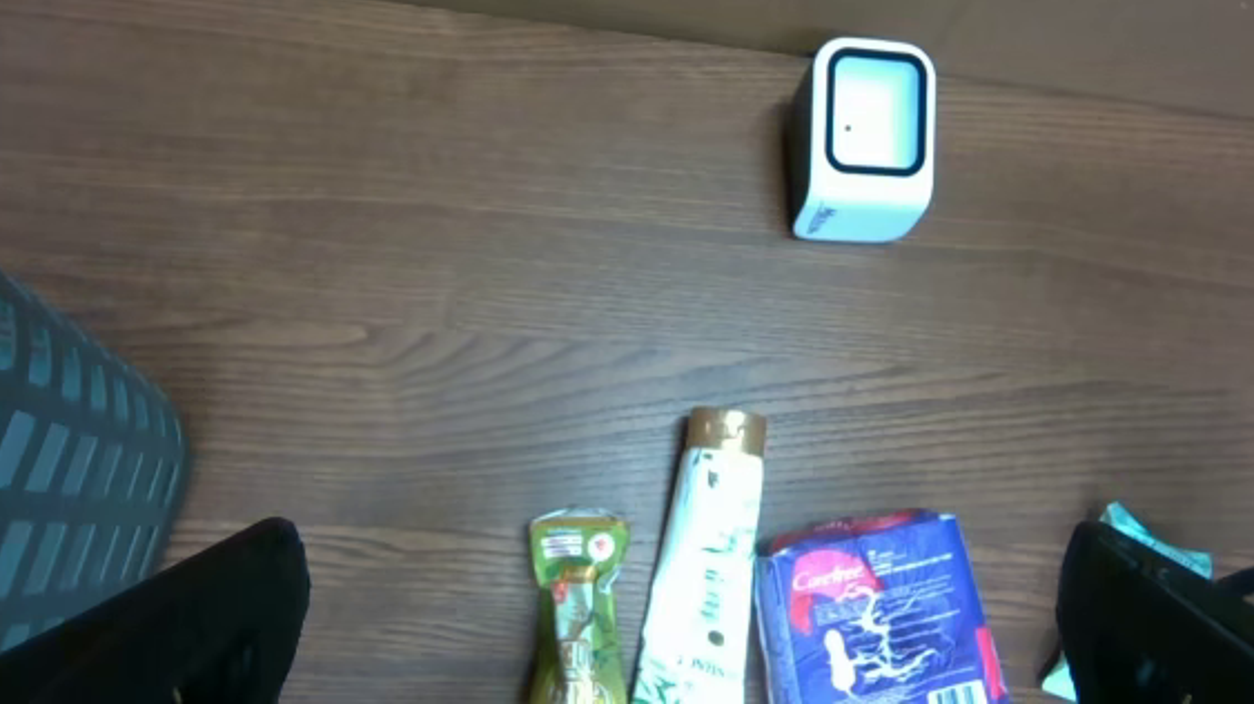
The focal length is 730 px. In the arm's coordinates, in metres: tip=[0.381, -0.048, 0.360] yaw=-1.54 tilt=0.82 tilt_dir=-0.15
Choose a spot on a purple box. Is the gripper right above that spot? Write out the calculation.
Purple box: pixel (876, 636)
Spot straight below the gripper: (556, 564)
Gap right in the image ~ 0.176 m
Gap up in the image ~ -0.036 m
Image right, in the arm's axes = (cos(yaw), sin(yaw)) = (cos(-1.54), sin(-1.54)) = (0.031, -1.000)
Image up, in the arm's axes = (-sin(yaw), cos(yaw)) = (1.000, 0.031)
Move = gap right * image right + gap up * image up = 0.176 * (0.031, -1.000) + (-0.036) * (1.000, 0.031) = (-0.031, -0.177) m
New position = tip + move = (0.381, -0.048) + (-0.031, -0.177) = (0.350, -0.225) m
Distance to move = sqrt((-0.031)**2 + (-0.177)**2) = 0.180 m
Lined up (within 0.02 m)? 0.180 >= 0.02, so no
